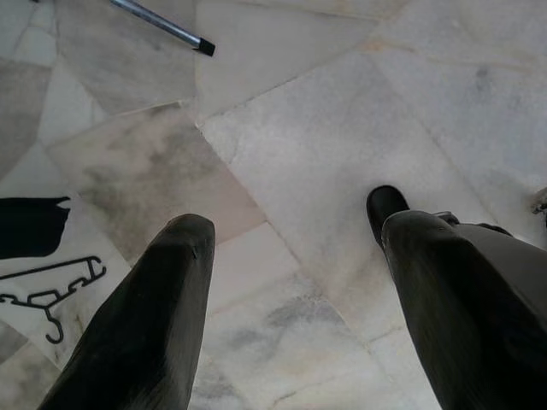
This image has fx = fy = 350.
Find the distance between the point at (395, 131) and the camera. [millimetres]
603
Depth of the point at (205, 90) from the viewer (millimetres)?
648
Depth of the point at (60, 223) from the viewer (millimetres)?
739
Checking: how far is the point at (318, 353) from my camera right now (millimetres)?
662
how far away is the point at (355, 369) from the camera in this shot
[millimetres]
653
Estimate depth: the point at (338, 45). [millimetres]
604
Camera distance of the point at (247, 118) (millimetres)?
641
